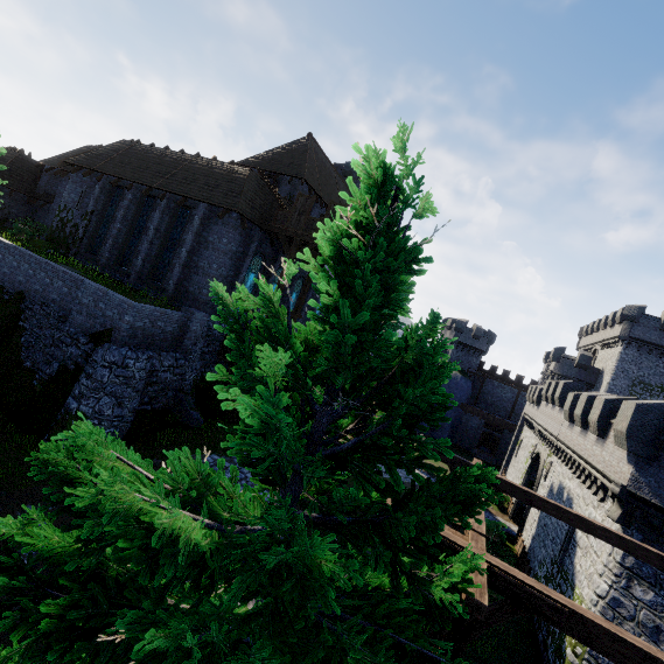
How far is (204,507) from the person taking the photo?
8.48 feet

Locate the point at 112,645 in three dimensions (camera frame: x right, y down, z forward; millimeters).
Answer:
(-1632, 2325, 2880)

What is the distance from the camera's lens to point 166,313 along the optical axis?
17.5m

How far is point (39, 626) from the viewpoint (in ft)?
9.05

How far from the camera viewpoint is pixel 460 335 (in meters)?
57.6

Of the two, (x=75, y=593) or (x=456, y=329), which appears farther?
(x=456, y=329)

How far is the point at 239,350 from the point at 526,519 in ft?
103

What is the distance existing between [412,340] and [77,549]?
3192 millimetres

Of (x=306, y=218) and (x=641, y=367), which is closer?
(x=306, y=218)

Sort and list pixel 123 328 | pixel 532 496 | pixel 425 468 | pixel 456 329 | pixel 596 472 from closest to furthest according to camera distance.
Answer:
1. pixel 425 468
2. pixel 532 496
3. pixel 123 328
4. pixel 596 472
5. pixel 456 329

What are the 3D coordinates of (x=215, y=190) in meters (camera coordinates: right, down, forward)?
(-6.67, -8.12, 21.03)

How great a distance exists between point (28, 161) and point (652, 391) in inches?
2533

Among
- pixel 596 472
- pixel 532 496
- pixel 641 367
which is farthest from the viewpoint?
pixel 641 367

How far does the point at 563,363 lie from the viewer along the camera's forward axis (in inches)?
1892

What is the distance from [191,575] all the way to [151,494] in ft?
6.68

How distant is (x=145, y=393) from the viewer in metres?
17.0

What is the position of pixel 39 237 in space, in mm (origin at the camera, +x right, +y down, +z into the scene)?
(-22060, -7192, 27883)

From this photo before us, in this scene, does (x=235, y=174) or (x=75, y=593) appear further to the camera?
(x=235, y=174)

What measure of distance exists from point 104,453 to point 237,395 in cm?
82

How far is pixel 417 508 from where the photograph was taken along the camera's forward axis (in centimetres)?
298

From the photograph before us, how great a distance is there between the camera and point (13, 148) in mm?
32392

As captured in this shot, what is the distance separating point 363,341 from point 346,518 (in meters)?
1.55

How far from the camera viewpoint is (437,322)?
3.19m
